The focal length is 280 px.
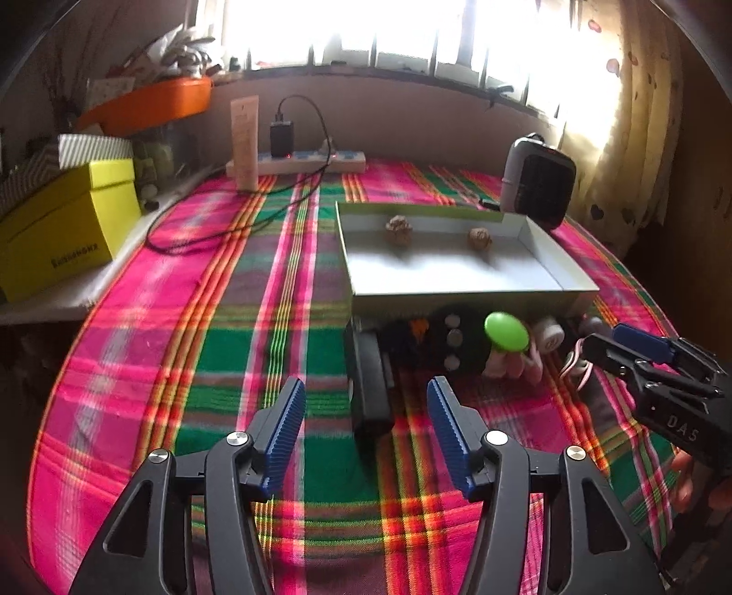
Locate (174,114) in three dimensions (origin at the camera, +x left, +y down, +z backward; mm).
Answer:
(319, -328, -301)

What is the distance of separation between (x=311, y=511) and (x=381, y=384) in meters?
0.07

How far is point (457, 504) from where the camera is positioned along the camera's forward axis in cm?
11.3

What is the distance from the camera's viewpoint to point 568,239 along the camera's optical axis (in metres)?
0.37

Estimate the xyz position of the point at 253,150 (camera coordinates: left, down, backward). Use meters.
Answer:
(0.158, -0.225, -0.326)

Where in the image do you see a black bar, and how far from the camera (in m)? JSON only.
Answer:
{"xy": [371, 389], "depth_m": 0.135}

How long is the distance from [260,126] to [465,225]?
1.643 feet

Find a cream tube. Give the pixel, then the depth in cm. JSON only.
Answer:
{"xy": [245, 142], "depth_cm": 31.3}

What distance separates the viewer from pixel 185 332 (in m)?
0.18

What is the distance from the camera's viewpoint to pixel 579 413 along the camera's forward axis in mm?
149

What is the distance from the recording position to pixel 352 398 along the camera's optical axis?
0.462 feet

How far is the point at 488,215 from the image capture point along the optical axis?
29.5 cm

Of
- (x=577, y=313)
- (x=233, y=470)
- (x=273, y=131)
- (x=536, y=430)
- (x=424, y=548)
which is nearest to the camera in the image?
(x=233, y=470)

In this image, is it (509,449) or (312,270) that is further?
(312,270)

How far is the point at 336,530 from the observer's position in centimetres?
10.2

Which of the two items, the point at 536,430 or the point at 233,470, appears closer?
the point at 233,470

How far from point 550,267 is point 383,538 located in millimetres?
308

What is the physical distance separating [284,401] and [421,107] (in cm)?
66.7

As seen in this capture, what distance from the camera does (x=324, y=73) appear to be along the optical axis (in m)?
0.44
